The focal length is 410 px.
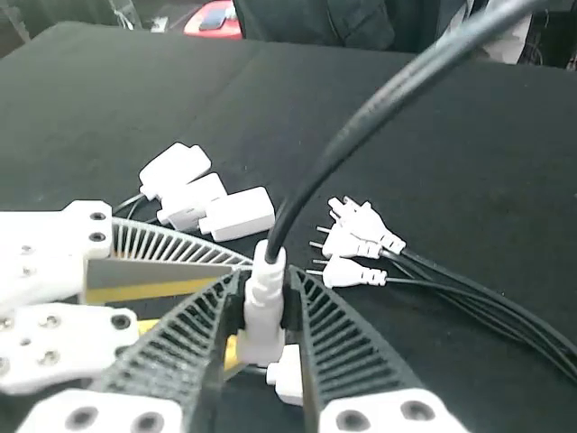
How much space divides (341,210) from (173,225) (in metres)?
0.129

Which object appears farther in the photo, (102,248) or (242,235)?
(242,235)

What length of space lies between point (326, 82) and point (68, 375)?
35.7 centimetres

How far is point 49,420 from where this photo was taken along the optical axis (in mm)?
68

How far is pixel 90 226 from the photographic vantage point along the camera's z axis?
0.148 m

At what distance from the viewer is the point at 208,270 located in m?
0.167

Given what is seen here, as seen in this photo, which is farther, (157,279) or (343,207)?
(343,207)

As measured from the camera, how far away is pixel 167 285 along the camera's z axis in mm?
163

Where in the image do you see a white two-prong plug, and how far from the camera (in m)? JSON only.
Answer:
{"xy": [259, 316], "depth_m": 0.120}

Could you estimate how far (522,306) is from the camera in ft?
0.788

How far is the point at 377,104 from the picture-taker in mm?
78

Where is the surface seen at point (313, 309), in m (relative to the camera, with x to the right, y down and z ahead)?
(0.008, 0.026, 0.107)

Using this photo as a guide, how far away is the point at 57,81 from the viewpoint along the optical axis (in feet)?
1.617

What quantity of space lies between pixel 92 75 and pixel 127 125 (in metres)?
0.128

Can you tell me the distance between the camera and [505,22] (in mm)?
65

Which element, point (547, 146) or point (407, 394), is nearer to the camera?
point (407, 394)

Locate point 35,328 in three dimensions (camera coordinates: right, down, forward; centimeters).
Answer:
(-6.8, 3.2, 11.3)

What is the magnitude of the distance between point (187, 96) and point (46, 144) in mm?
150
